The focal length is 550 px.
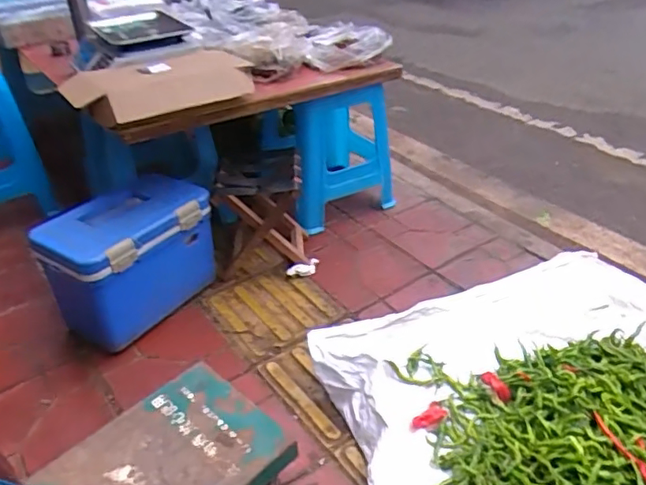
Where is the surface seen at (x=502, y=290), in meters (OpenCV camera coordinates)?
(0.458, 0.122, 1.402)

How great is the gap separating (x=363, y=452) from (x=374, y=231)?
727mm

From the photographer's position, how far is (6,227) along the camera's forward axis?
5.412 ft

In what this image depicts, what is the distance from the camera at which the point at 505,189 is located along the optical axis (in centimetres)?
188.7

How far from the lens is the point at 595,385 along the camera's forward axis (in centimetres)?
104.4

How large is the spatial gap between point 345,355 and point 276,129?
3.149 ft

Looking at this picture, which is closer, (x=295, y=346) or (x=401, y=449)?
(x=401, y=449)

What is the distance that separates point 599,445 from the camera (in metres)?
0.898

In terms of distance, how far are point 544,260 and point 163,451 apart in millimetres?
1086

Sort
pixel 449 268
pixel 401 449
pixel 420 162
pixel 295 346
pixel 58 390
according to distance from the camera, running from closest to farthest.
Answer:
pixel 401 449, pixel 58 390, pixel 295 346, pixel 449 268, pixel 420 162

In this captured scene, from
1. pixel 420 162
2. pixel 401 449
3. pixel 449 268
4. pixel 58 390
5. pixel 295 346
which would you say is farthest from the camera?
pixel 420 162

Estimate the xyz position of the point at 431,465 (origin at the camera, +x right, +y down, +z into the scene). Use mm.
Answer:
(204, 417, 1024)

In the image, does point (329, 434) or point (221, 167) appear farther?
point (221, 167)

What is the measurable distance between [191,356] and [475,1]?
2.173 m

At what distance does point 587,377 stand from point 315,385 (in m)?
0.549

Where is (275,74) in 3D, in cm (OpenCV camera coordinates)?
(-12.0, -42.4, 139.1)

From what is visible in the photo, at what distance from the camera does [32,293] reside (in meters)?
1.456

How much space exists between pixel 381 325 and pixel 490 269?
39.5cm

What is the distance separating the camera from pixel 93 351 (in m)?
1.285

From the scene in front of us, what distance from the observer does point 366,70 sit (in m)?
1.423

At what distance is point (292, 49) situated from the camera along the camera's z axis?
4.560ft

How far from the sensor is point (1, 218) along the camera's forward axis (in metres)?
1.676

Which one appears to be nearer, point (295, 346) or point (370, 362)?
point (370, 362)
